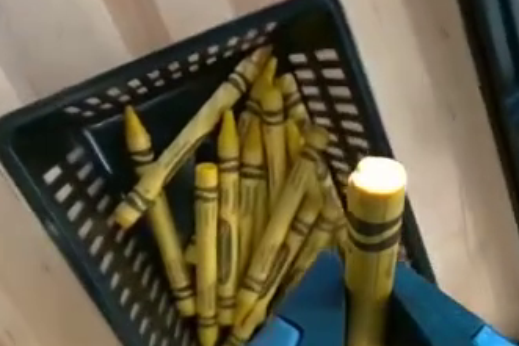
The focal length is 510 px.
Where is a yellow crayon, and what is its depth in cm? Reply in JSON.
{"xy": [134, 205], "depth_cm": 19.2}
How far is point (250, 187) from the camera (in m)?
0.207
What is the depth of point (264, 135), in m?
0.205
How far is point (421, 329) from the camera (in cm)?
7.4
